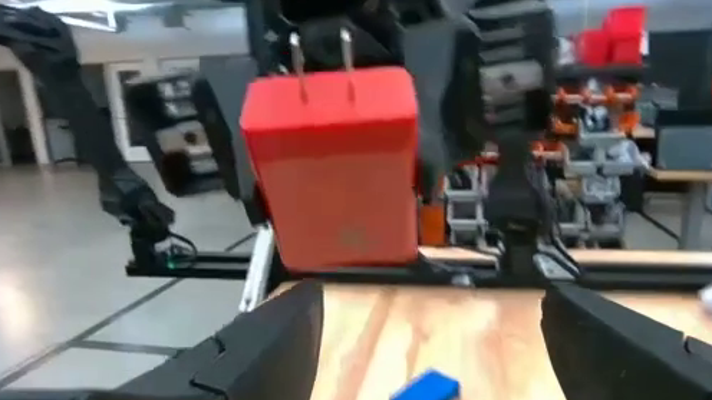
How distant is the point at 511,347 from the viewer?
48.3 centimetres

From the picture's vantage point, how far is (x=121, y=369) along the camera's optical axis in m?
2.153

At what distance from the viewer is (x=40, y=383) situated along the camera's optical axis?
2089mm

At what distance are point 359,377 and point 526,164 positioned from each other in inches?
13.94

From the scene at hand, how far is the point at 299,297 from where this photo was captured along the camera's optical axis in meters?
0.091

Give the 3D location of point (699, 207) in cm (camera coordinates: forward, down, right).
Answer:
(217.1, 3.5, 171.3)

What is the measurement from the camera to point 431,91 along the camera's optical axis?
0.180 metres

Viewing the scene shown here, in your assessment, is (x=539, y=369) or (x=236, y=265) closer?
(x=539, y=369)

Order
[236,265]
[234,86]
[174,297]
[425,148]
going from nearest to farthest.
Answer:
[425,148], [234,86], [236,265], [174,297]

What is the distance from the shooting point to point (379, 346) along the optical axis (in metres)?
0.510

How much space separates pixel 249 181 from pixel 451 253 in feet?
2.129

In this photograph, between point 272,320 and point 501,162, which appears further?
point 501,162

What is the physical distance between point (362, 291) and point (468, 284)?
15.1 centimetres

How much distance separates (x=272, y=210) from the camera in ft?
0.451

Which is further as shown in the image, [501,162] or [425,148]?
[501,162]

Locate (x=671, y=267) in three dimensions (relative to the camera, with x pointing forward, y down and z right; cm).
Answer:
(62.5, 9.7, 45.2)

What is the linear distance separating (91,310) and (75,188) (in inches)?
136.18

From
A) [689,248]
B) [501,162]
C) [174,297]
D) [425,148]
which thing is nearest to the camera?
[425,148]

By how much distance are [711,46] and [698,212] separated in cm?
288.4

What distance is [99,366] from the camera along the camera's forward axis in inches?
85.92

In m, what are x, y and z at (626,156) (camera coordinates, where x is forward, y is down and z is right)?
(1.959, -0.190, 1.195)

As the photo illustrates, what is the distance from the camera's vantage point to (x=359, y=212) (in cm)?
13.9

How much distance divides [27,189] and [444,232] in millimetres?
5264
